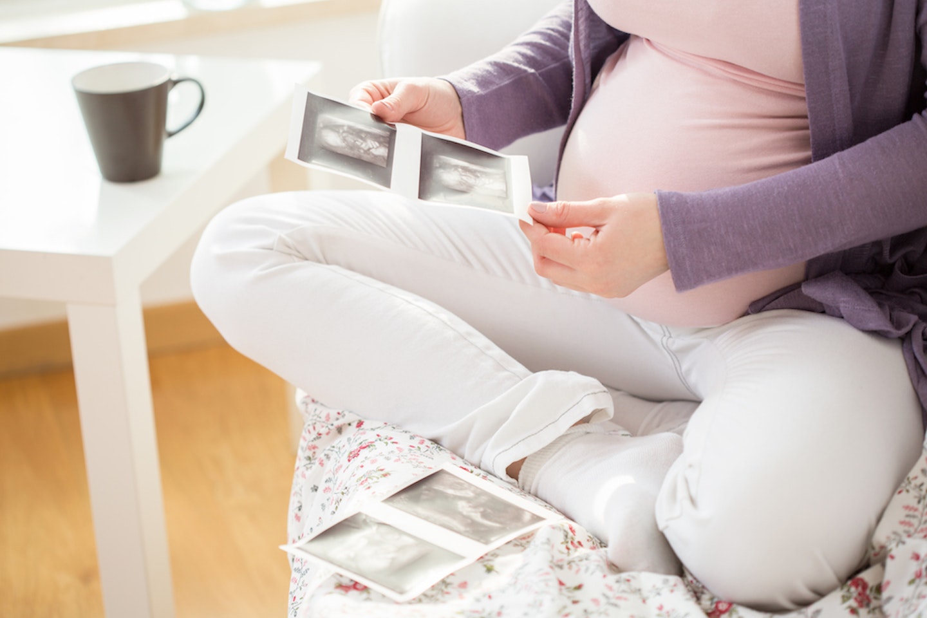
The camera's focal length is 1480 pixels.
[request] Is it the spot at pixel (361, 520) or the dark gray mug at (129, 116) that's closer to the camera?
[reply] The spot at pixel (361, 520).
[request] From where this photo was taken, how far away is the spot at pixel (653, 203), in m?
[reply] About 1.071 m from the camera.
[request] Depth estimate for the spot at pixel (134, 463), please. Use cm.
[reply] 125.7 cm.
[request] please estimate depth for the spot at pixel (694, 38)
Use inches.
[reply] Looks like 44.4 in.
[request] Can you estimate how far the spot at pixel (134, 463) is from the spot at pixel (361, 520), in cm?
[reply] Just about 29.3 cm.
